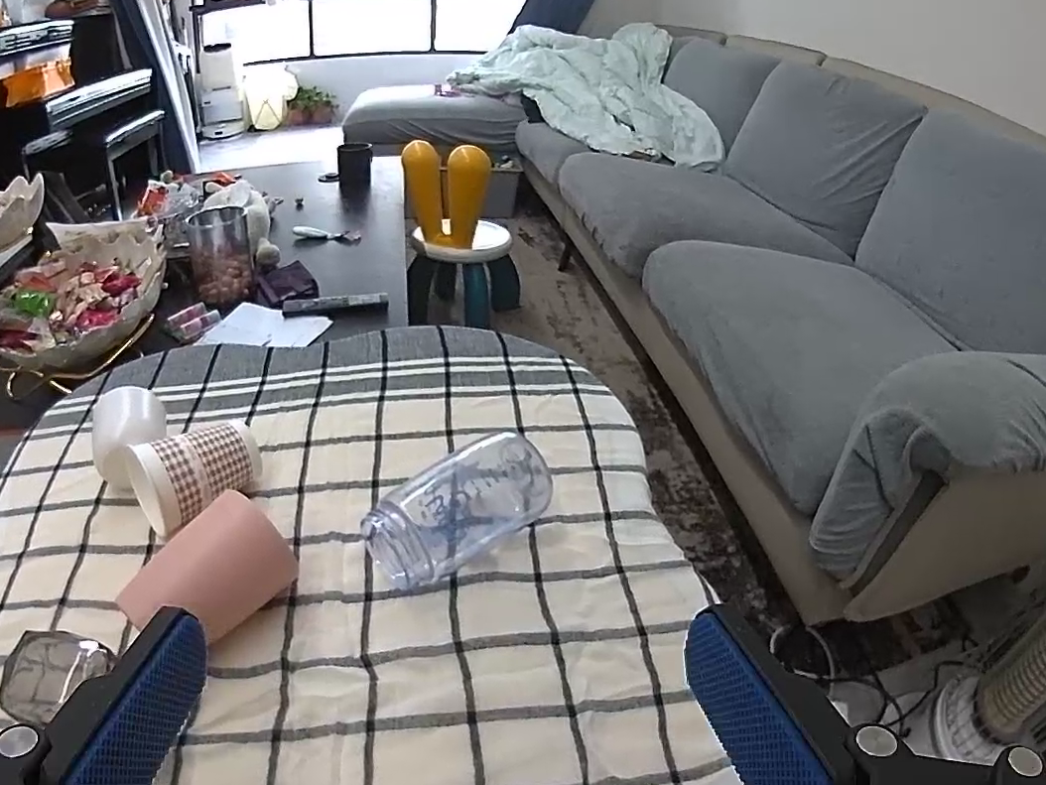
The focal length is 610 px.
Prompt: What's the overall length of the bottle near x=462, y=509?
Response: 13.3 cm

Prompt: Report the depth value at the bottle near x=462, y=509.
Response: 38.5 cm

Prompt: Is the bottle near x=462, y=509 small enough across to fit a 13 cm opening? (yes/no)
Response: Yes

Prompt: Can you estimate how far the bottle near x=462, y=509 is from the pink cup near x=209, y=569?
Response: 16.1 cm

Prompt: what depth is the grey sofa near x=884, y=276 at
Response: 109.4 cm

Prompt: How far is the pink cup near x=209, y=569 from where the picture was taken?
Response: 34.1 cm

